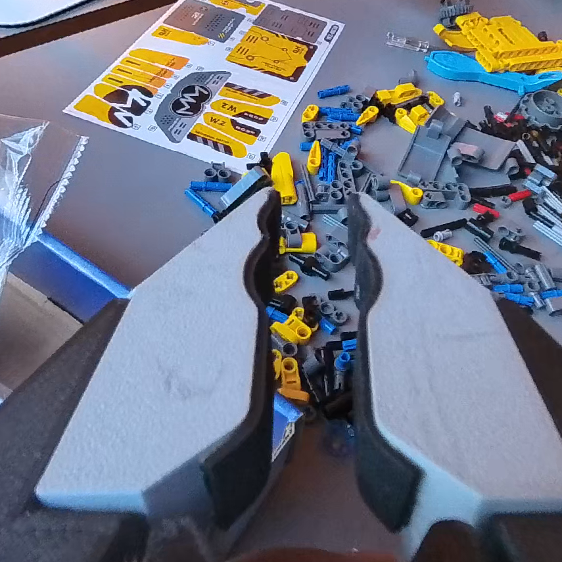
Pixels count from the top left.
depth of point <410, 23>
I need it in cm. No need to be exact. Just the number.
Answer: 42
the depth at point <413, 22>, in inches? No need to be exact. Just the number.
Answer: 17
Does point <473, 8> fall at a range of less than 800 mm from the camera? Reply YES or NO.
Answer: YES
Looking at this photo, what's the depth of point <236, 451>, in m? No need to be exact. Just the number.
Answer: 0.07
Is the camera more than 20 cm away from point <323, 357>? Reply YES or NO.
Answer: YES
